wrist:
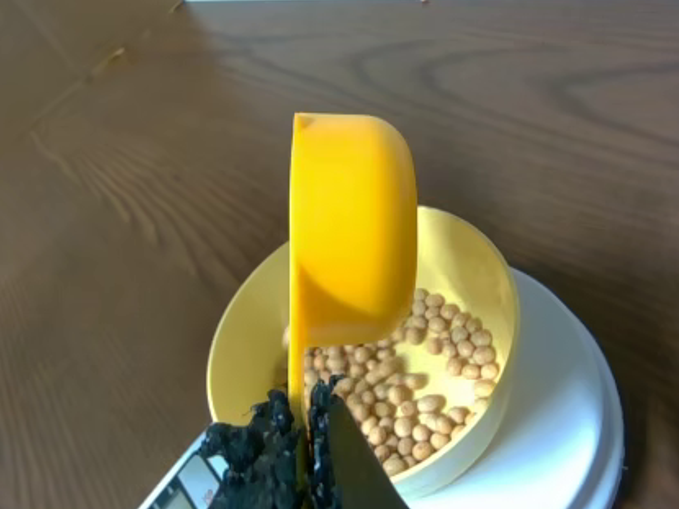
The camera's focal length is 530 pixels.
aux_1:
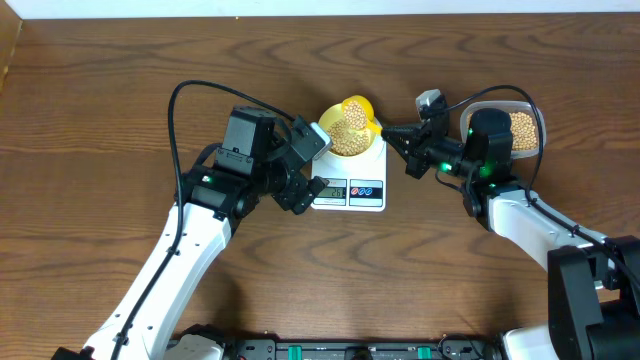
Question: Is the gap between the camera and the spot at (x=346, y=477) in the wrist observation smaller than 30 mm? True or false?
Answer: False.

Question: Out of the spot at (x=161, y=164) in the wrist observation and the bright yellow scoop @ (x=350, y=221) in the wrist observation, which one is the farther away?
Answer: The spot at (x=161, y=164) in the wrist observation.

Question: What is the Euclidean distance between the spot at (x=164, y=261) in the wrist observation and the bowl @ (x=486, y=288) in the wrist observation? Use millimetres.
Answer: 286 mm.

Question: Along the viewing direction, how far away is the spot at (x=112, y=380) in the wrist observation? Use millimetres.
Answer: 349 mm.

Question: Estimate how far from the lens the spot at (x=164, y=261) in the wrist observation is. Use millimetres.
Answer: 414 mm.

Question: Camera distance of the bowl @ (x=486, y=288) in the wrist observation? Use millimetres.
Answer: 206 mm.

